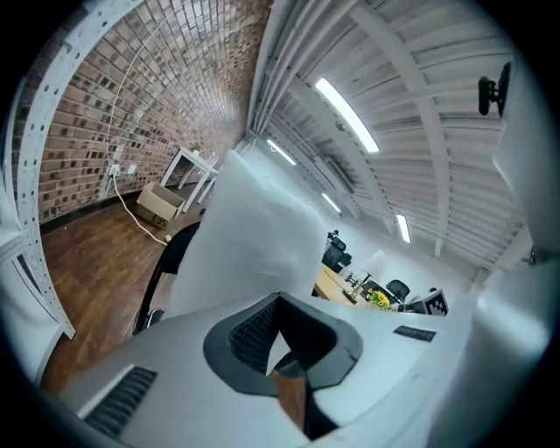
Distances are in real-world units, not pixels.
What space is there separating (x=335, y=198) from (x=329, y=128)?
279.6 cm

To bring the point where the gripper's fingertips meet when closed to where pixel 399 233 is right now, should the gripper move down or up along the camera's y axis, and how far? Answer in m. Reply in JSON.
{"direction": "down", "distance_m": 0.335}

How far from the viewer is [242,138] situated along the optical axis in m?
4.271

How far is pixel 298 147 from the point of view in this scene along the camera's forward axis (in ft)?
12.024

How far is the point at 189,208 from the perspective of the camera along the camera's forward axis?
1.961m

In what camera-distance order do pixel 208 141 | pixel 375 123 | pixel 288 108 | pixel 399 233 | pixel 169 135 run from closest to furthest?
pixel 169 135 → pixel 375 123 → pixel 208 141 → pixel 288 108 → pixel 399 233

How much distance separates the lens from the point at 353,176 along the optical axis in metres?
3.453

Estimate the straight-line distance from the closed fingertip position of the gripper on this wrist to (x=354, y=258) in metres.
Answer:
5.126

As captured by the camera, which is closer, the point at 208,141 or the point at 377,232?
the point at 208,141

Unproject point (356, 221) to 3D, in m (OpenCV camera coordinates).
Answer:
(3.101, 0.003, 5.013)

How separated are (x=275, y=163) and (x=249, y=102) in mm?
2106

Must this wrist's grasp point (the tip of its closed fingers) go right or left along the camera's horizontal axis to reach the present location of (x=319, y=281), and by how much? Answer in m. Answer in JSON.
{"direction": "right", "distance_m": 0.211}

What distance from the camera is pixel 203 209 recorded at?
2.182 meters

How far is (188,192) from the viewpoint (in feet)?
8.039

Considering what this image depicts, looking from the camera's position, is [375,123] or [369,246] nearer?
[375,123]

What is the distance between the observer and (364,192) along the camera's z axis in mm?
3664

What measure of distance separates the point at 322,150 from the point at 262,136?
2167mm

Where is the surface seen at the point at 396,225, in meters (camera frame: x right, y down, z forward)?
(3.961, 0.123, 3.682)

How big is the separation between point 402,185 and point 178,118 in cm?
407.0

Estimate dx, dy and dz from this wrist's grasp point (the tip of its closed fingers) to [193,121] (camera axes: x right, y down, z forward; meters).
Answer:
(-1.142, -1.364, 1.173)

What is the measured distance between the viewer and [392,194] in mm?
2842

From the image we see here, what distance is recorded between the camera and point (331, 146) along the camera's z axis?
9.981 ft

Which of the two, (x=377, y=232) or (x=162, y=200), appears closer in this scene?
(x=162, y=200)

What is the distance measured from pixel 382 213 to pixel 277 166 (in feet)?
11.947

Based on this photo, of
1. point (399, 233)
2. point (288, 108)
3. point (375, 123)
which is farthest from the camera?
point (399, 233)

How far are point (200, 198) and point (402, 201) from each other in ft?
15.643

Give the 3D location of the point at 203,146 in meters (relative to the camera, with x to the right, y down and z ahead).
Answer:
(-1.486, -1.443, 2.120)
